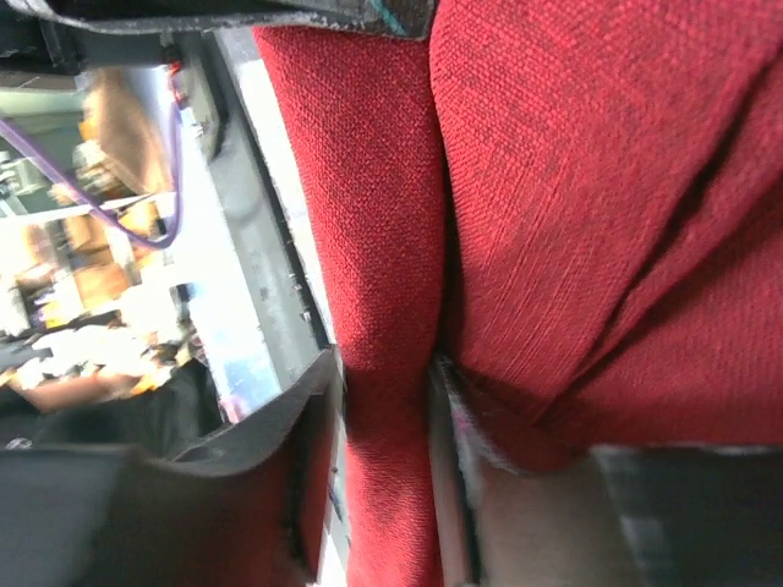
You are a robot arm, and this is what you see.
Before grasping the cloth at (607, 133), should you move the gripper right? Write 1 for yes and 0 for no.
1
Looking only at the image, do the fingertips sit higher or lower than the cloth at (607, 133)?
lower
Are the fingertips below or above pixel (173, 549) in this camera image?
above
